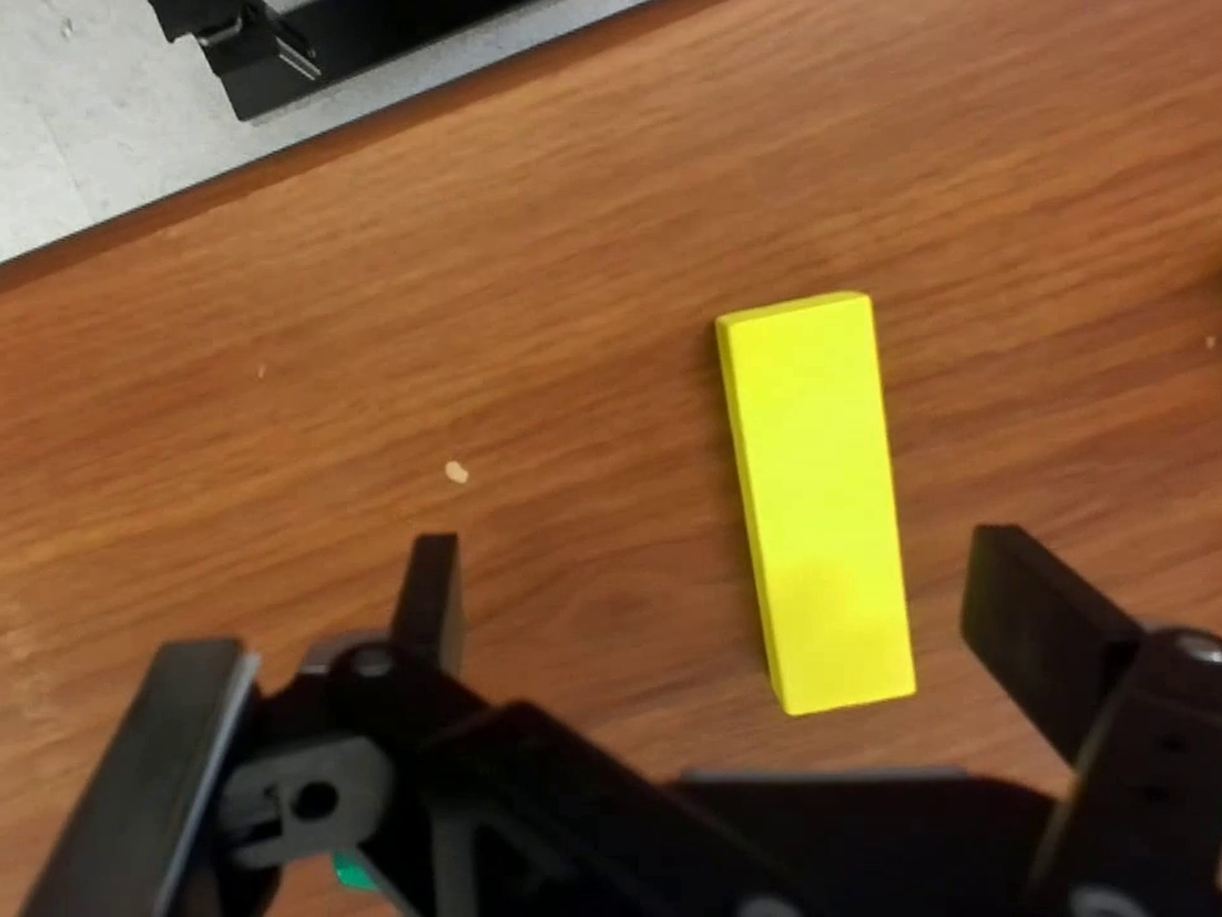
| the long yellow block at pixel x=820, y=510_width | 32 millimeters |
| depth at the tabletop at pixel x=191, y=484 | 217 millimeters |
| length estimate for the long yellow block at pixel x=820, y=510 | 93 millimeters |
